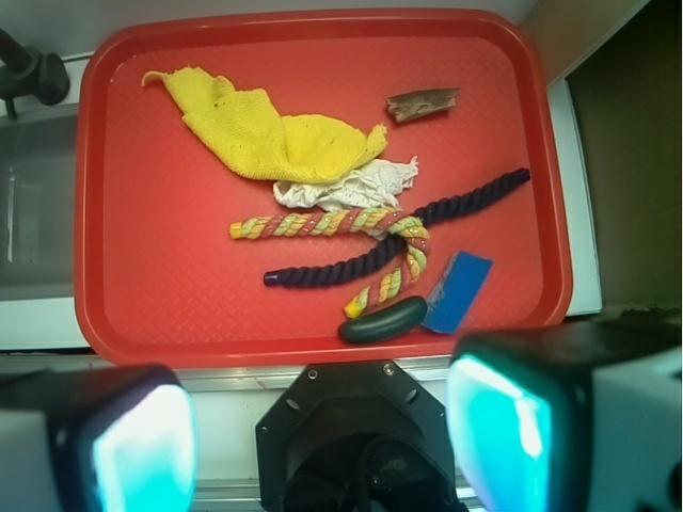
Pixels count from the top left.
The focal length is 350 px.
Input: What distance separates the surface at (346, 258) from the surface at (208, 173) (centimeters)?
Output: ~14.3 centimeters
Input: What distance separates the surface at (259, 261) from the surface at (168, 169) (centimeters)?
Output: ~11.8 centimeters
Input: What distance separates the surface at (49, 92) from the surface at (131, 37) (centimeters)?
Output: ~9.7 centimeters
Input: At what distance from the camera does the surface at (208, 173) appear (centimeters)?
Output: ~30.9 centimeters
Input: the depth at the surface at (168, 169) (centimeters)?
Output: ~30.8 centimeters
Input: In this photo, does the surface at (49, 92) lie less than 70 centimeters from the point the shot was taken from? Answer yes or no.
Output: yes
